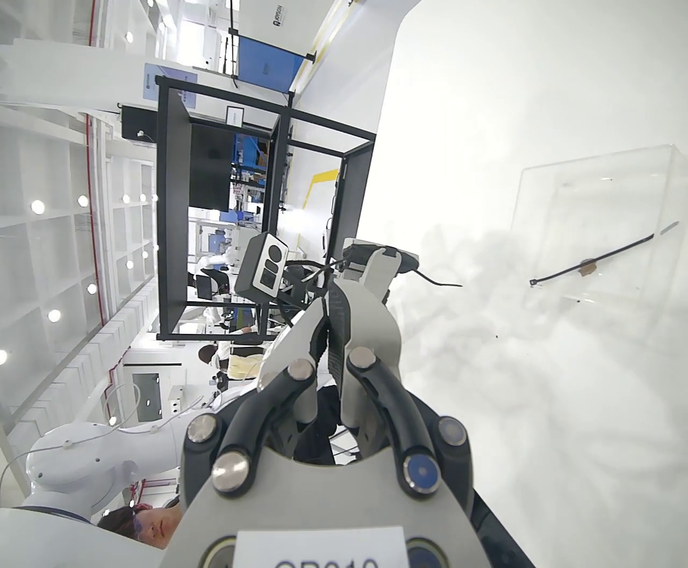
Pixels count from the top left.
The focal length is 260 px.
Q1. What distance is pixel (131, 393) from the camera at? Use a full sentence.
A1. The estimated depth of pixel (131, 393) from the camera is 4.03m.

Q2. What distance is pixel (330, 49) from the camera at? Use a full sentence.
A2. The estimated depth of pixel (330, 49) from the camera is 2.82m.

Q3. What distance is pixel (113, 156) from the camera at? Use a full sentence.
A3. The estimated depth of pixel (113, 156) from the camera is 3.44m.

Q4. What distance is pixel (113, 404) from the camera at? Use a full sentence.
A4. The estimated depth of pixel (113, 404) from the camera is 3.59m.

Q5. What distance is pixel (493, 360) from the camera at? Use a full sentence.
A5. The estimated depth of pixel (493, 360) from the camera is 0.26m.

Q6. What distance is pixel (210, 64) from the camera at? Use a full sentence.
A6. The estimated depth of pixel (210, 64) from the camera is 3.60m.

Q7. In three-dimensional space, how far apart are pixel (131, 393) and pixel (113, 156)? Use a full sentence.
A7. The real-world distance between pixel (131, 393) and pixel (113, 156) is approximately 3.64m.

